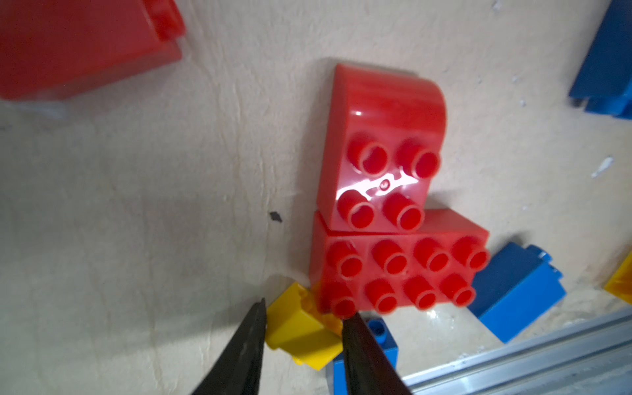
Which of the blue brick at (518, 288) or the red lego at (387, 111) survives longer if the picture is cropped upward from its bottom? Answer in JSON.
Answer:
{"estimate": "the red lego"}
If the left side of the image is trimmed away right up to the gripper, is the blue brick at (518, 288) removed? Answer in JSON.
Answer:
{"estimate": "no"}
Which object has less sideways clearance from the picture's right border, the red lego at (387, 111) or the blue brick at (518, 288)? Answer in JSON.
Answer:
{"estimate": "the blue brick"}
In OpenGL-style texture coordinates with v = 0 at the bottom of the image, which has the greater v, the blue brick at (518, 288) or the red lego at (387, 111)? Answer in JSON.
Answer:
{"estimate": "the red lego"}
